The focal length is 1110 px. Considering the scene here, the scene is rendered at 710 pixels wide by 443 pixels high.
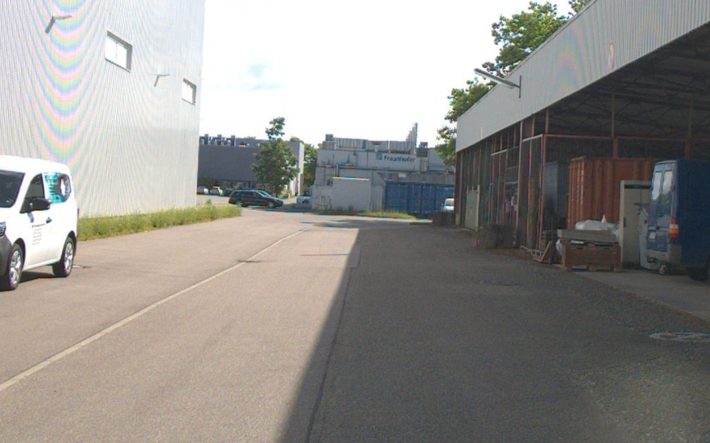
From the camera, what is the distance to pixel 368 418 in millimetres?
7660

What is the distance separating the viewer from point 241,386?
29.1ft

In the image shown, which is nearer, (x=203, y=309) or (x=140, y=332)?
(x=140, y=332)

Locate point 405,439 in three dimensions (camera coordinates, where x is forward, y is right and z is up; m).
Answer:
(7.11, 0.32, -1.33)

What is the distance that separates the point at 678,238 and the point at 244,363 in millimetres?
12723

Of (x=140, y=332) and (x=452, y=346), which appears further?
(x=140, y=332)

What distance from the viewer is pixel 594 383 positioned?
9.44 meters

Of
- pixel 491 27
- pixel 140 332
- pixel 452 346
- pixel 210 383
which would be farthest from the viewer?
pixel 491 27

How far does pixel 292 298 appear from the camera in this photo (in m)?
16.3

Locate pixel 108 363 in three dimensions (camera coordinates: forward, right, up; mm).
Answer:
(10093, -2243, -1233)

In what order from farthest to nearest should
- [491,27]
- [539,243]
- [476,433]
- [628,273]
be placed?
[491,27], [539,243], [628,273], [476,433]

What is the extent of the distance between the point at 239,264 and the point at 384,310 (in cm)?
1051

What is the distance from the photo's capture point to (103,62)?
39.1 m

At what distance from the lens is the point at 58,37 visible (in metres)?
33.4

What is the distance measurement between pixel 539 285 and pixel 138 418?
13144 mm

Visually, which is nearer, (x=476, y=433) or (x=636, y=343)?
(x=476, y=433)

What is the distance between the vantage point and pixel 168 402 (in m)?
8.17

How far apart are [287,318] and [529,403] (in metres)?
5.77

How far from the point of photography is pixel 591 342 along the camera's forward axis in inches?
473

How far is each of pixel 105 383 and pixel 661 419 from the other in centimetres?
436

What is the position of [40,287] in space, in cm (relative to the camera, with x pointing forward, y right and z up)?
(1638, -466, -93)

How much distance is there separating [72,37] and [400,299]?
22.0 meters

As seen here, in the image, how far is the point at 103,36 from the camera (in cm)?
3872
